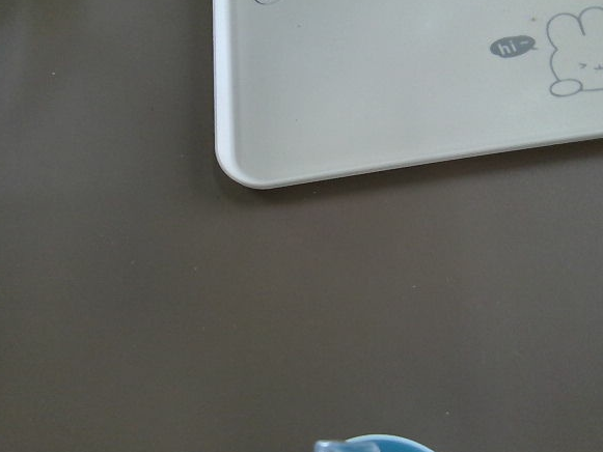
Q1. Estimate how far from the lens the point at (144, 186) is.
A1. Approximately 0.339 m

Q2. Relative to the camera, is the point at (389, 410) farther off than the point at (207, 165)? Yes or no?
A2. No

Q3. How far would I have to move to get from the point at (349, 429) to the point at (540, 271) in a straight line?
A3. Approximately 0.138 m

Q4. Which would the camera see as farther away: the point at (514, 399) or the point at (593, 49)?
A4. The point at (593, 49)

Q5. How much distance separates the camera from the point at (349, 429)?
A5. Approximately 0.262 m

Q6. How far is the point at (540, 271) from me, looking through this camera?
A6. Approximately 0.269 m

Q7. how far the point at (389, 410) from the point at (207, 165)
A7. Approximately 0.196 m

